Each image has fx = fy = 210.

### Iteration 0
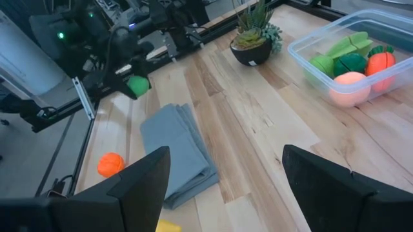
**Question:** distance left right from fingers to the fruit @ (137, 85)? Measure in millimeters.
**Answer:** 172 mm to the left.


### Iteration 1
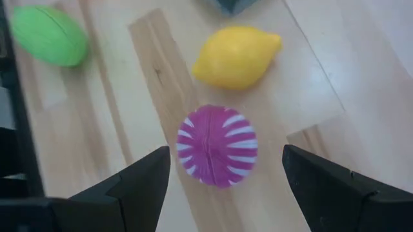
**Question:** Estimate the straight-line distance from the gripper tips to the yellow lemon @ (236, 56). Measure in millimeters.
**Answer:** 61 mm.

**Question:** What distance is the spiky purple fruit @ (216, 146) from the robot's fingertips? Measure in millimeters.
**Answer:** 15 mm.


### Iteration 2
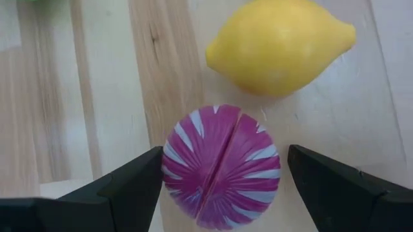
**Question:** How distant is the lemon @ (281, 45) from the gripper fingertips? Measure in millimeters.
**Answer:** 57 mm.

